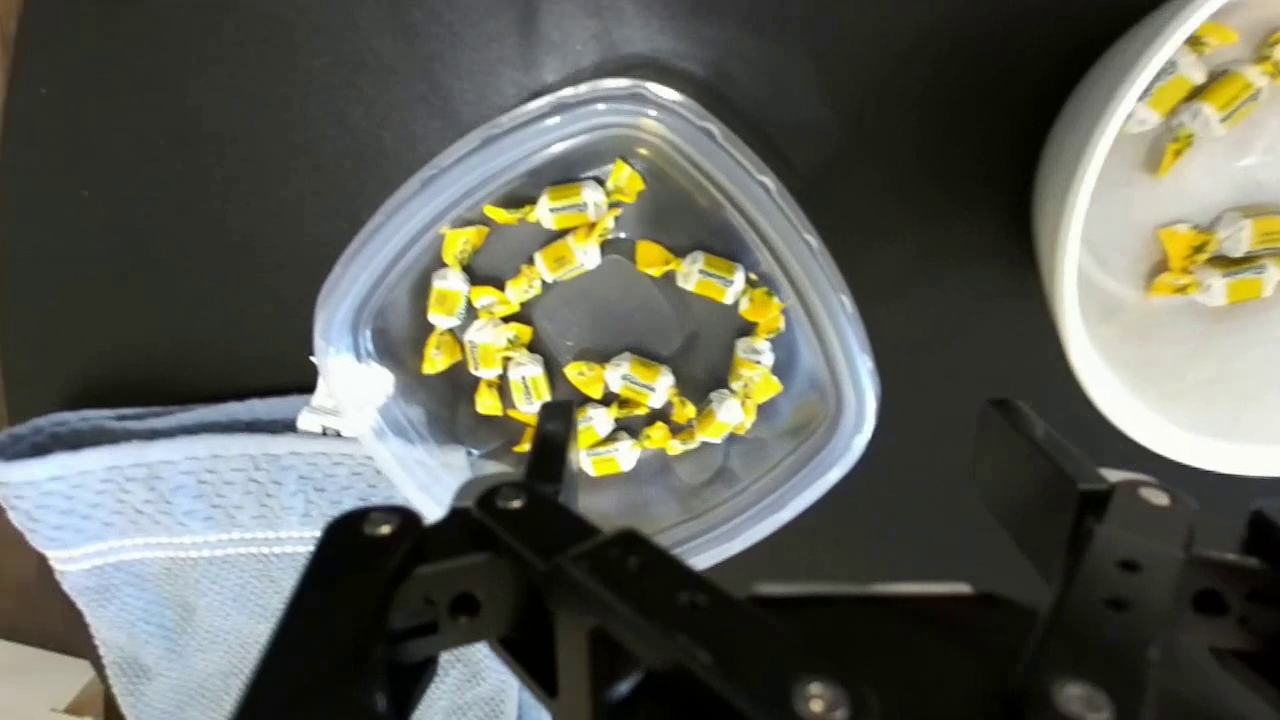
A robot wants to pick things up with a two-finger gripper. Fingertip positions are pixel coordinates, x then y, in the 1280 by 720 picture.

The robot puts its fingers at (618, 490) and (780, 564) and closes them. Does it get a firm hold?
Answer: No

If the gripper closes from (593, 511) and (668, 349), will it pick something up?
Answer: Yes

